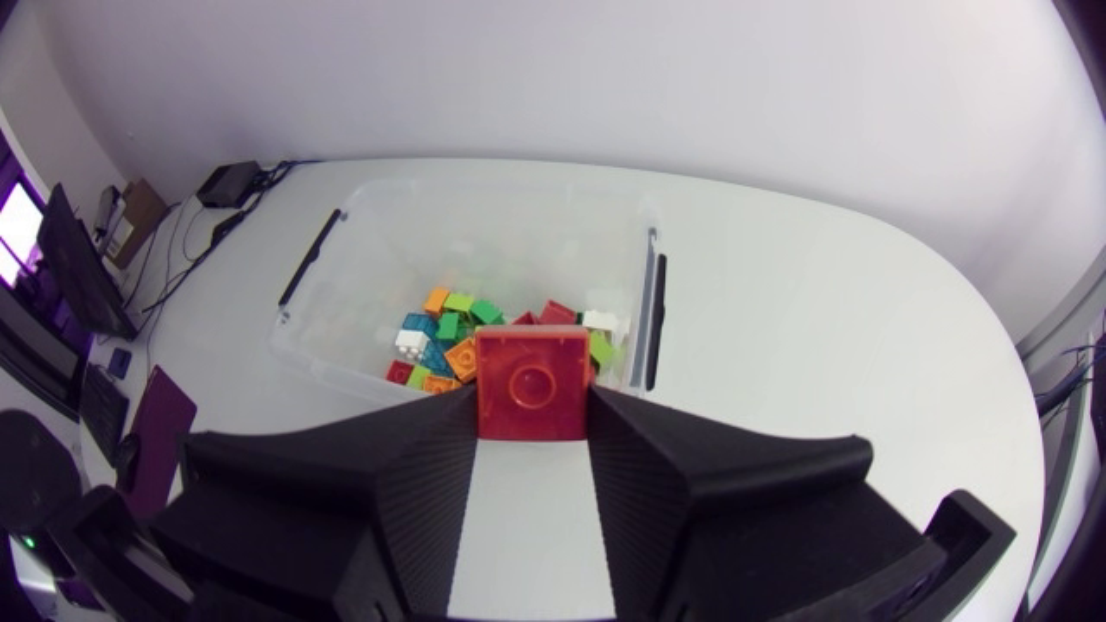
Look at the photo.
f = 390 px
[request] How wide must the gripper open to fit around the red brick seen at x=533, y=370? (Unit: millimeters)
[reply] About 33 millimeters.
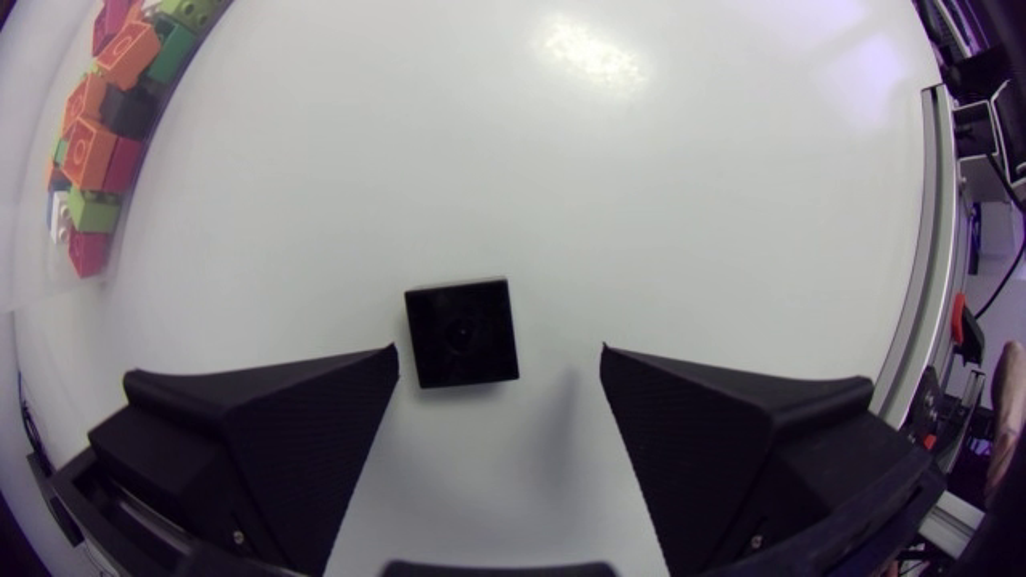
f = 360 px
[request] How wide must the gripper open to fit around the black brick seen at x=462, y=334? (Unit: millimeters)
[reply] About 32 millimeters.
